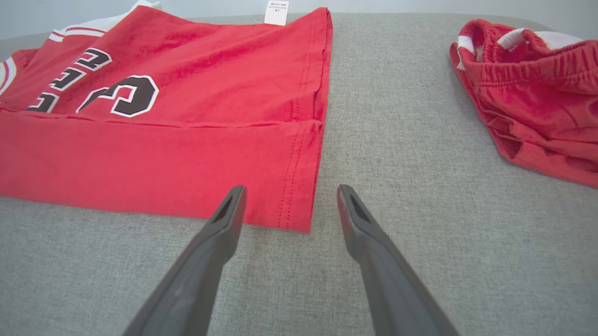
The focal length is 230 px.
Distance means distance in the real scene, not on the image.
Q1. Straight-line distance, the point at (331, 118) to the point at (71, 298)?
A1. 204 millimeters

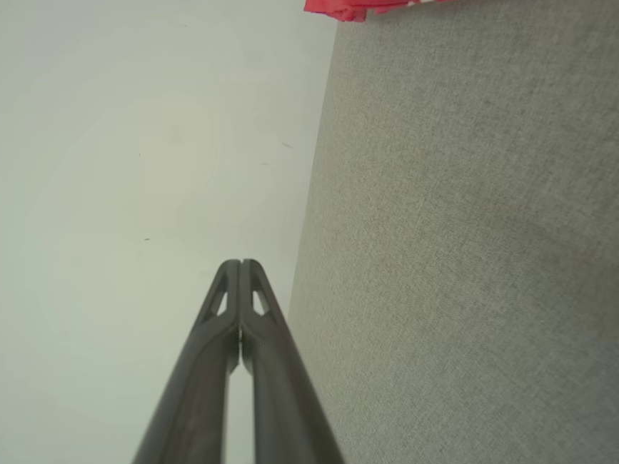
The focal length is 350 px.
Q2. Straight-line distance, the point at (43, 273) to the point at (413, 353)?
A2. 570 millimeters

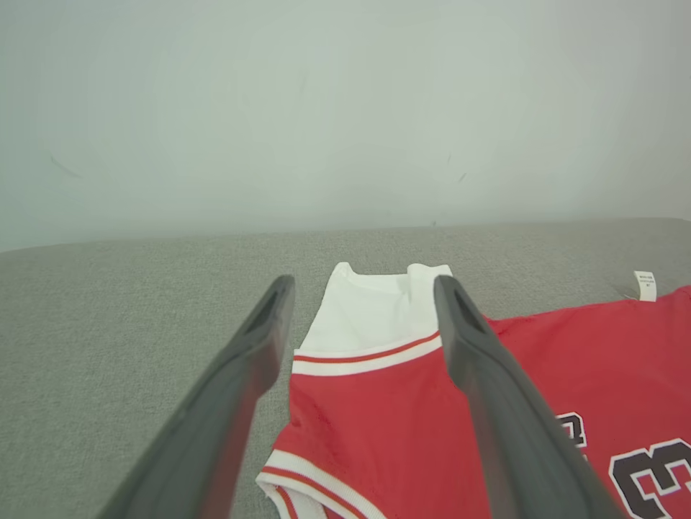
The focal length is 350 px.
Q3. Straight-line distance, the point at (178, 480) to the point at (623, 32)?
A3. 677 millimeters

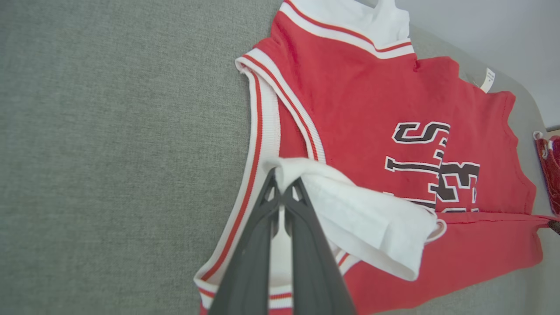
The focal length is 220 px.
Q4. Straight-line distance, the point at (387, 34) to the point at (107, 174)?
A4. 262 millimeters

